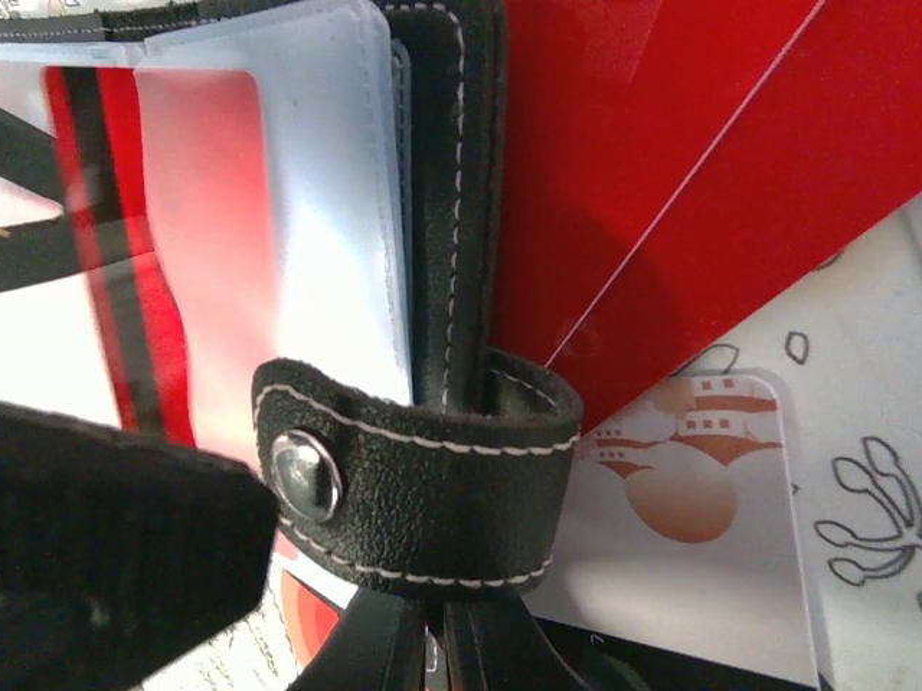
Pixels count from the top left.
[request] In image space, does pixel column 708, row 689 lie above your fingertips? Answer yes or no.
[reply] no
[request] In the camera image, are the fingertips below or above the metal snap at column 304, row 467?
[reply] below
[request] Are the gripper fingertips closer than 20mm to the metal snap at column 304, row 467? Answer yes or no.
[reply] no
